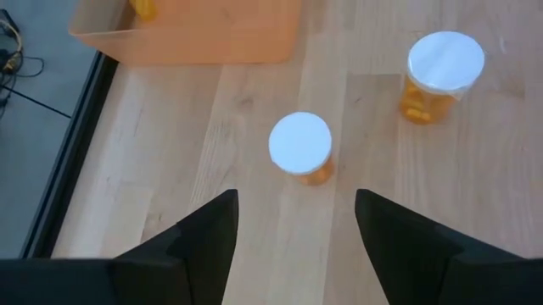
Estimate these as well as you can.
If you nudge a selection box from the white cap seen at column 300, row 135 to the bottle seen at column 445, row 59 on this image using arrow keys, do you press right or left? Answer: right
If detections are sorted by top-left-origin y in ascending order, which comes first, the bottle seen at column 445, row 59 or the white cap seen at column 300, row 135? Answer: the bottle
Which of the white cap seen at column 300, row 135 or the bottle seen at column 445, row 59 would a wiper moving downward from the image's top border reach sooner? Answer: the bottle
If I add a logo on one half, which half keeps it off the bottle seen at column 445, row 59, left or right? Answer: left
